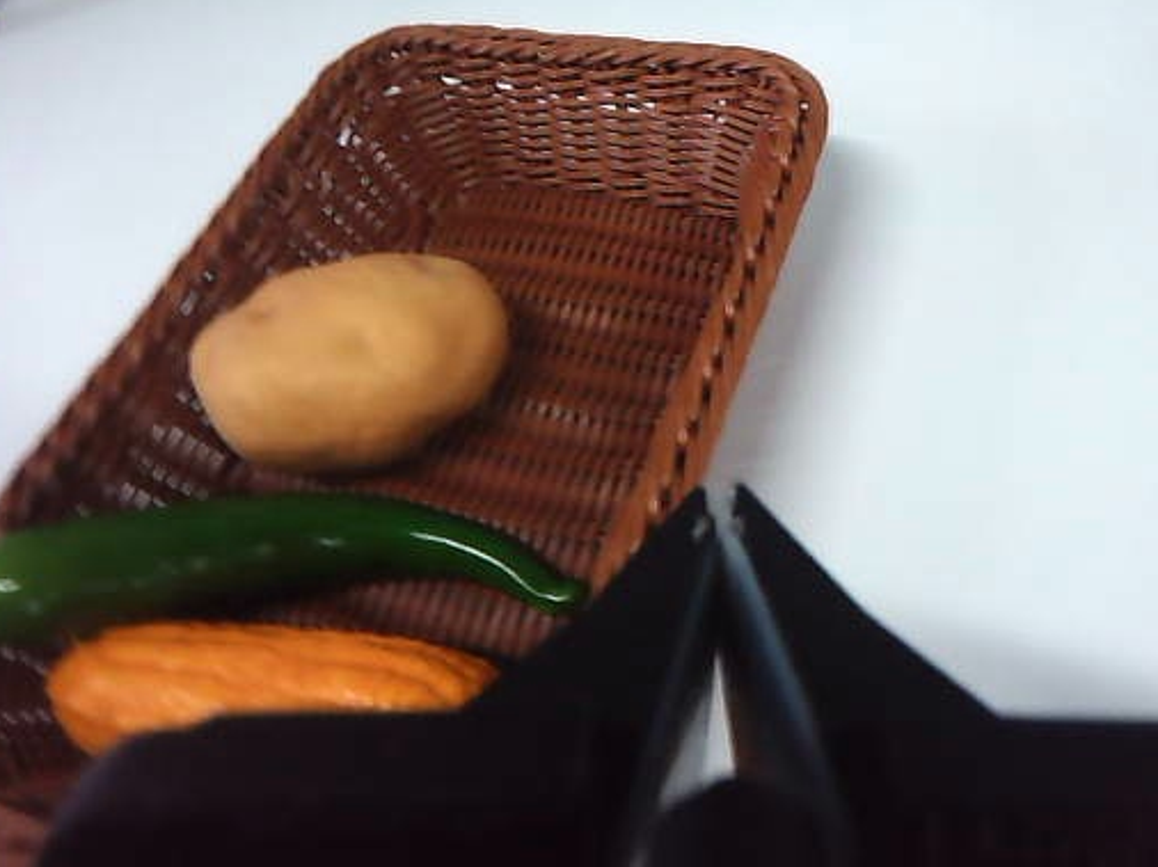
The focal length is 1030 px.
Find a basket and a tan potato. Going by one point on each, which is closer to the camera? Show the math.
Basket: pixel (635, 156), depth ≈ 38.8 cm
Tan potato: pixel (351, 358), depth ≈ 29.7 cm
Compare the depths: 29.7 < 38.8
Closer to the camera: tan potato
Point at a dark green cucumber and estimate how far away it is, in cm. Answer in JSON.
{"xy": [243, 552], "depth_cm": 28.4}
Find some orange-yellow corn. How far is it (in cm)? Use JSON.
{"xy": [257, 673], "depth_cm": 25.2}
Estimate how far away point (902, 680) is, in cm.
8.4
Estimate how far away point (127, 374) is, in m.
0.305
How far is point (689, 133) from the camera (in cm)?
37.4
